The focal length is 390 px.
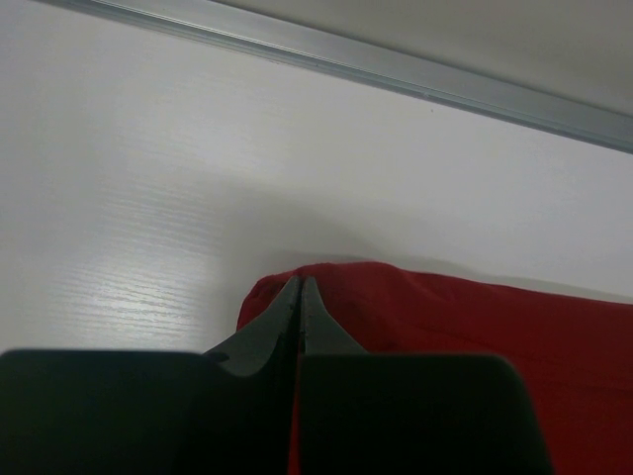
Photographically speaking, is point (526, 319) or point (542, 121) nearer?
point (526, 319)

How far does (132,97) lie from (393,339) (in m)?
0.20

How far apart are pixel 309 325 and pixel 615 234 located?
298 mm

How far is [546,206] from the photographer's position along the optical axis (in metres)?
0.28

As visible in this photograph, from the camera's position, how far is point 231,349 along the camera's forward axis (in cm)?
8.0

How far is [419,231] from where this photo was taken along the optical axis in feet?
0.83

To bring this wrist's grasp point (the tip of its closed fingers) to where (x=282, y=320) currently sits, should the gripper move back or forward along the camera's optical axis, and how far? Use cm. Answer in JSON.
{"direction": "back", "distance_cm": 5.0}

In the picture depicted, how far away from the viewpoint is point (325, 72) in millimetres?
250

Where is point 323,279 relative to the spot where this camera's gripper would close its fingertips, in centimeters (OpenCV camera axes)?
(1.0, 0.4, 6.4)

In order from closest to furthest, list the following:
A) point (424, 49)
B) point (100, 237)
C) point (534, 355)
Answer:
point (100, 237) → point (534, 355) → point (424, 49)

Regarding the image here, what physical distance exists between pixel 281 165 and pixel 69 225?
122 millimetres

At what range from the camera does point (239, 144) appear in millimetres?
233

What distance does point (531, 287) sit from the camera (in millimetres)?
268

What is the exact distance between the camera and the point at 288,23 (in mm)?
248

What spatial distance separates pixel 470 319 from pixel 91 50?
271 millimetres

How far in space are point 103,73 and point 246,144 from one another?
9.0cm

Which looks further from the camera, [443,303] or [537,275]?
[537,275]

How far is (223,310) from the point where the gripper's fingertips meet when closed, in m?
0.09

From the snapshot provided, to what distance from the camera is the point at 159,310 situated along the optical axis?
0.705 feet

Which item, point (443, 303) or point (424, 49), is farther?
point (424, 49)

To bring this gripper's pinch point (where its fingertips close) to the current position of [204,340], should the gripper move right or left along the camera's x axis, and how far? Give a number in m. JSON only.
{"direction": "left", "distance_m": 0.057}

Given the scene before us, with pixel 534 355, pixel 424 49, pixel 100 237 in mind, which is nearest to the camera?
pixel 100 237

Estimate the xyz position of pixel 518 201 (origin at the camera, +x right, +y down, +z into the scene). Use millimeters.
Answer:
(143, -28, 272)

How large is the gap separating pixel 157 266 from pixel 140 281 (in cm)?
1.2

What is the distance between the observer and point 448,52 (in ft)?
0.86

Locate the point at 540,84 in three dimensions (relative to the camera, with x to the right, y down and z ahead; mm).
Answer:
(165, -115, 283)

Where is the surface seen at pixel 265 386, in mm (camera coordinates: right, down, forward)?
(-6, 17, 46)
